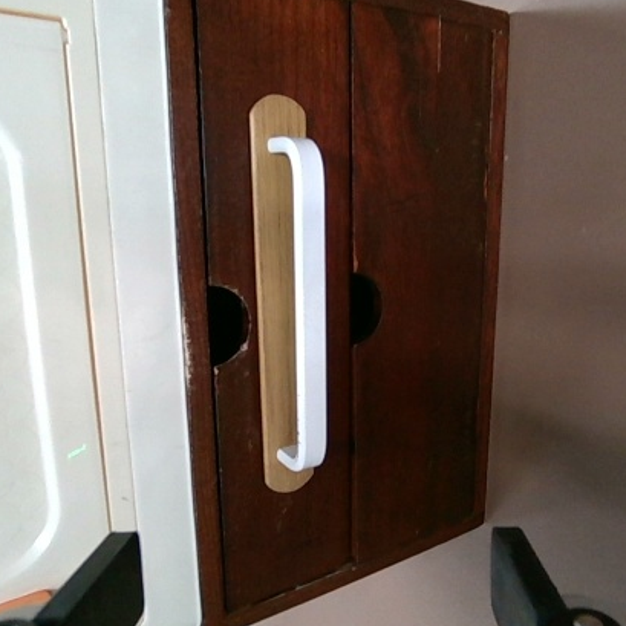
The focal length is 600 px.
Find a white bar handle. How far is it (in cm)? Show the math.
Position in the image: (302, 302)
Endpoints: (295, 136), (305, 469)
Size in the image = √((305 - 295)² + (469 - 136)²) = 333 px
Actual size ≈ 16.1 cm
Depth = focal length × actual size / size in the image = 600 × 16.1 / 333 = 29.0 cm
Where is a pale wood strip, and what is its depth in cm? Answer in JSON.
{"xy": [270, 296], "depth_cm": 30.0}
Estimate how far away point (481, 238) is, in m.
0.371
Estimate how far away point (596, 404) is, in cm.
33.2
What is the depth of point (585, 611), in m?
0.108
